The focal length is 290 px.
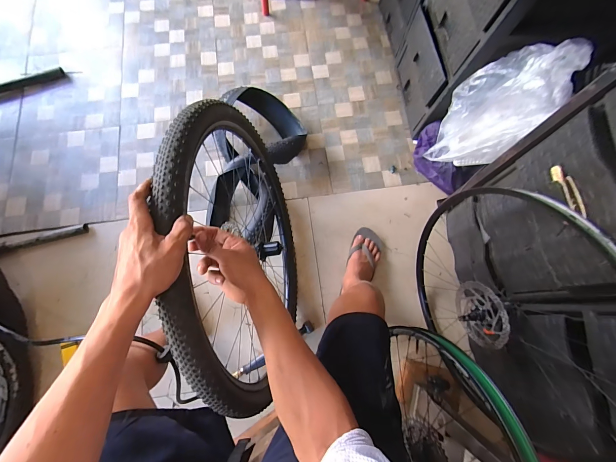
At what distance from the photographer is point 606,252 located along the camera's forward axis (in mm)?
454

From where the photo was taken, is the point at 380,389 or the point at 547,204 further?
the point at 547,204

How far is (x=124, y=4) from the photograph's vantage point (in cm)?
133.5

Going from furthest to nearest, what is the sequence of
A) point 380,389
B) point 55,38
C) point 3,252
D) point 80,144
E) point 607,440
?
point 55,38 > point 80,144 > point 3,252 > point 607,440 > point 380,389

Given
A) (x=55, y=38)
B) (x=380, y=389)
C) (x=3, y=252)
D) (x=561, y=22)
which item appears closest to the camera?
(x=380, y=389)

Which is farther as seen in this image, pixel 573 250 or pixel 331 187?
pixel 331 187

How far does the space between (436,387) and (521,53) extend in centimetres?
87.8

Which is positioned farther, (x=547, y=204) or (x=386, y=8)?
(x=386, y=8)

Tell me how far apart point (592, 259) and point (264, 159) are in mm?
749

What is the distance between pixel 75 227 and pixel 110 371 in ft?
3.21

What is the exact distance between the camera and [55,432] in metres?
0.26

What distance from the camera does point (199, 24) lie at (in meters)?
1.31

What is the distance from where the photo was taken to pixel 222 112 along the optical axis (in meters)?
0.58

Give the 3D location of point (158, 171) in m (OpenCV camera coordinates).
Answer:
(-0.205, -0.081, 0.402)

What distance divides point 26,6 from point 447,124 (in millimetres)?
1881

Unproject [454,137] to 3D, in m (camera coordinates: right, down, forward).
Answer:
(0.420, -0.269, 0.836)

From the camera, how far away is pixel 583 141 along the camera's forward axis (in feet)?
1.64

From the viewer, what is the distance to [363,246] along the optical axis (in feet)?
3.34

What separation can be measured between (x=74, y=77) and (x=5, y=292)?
88.8 cm

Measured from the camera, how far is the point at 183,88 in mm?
1218

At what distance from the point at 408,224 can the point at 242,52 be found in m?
1.02

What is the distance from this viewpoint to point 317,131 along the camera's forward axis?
1.17 m

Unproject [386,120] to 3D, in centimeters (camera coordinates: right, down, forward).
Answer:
(31.9, -44.9, 119.1)
